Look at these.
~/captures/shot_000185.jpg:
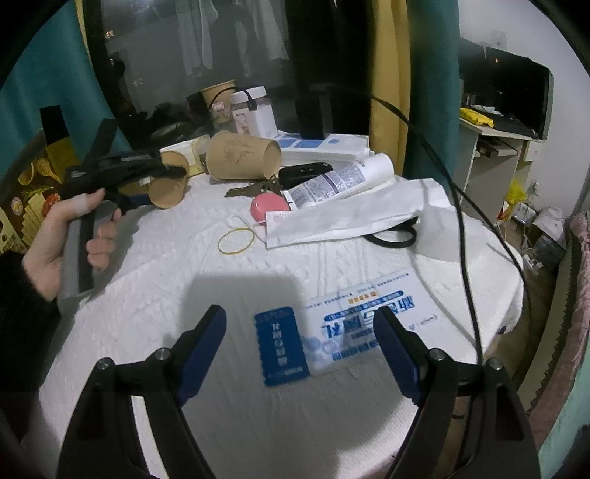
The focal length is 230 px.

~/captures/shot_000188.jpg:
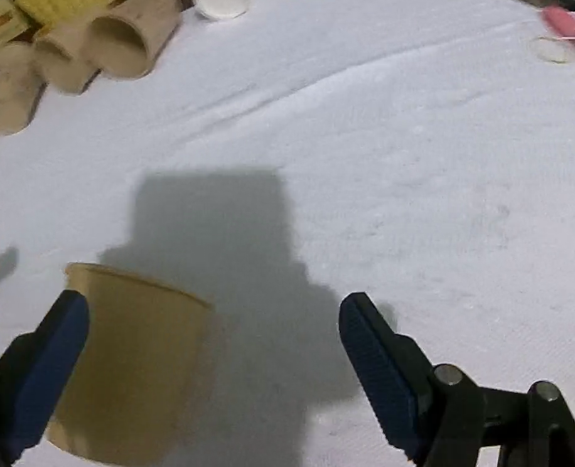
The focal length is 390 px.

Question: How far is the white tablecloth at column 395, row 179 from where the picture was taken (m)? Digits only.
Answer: 0.218

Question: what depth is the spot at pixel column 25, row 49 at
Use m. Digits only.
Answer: 0.316

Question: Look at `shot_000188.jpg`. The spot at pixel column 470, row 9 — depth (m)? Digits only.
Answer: 0.286

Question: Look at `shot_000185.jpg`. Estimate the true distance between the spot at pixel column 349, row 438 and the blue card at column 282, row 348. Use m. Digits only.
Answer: 0.074

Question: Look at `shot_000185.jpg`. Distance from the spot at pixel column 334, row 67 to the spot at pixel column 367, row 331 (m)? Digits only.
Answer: 0.917

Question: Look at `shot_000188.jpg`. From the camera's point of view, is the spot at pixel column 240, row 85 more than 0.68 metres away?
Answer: no

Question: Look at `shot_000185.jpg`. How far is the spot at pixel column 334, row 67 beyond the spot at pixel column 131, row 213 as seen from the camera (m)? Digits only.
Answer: 0.346

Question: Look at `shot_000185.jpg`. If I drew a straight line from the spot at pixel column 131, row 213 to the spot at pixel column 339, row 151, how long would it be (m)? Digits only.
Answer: 0.358

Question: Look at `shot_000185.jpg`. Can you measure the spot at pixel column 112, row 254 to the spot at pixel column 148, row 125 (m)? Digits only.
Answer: 0.652

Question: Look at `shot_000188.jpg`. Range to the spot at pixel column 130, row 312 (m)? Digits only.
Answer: 0.137

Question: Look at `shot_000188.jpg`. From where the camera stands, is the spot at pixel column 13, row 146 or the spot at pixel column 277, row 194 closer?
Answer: spot at pixel column 277, row 194

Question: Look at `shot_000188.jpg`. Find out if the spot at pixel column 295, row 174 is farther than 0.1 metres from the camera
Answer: yes

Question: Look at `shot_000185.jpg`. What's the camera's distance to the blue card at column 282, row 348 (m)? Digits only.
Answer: 0.138

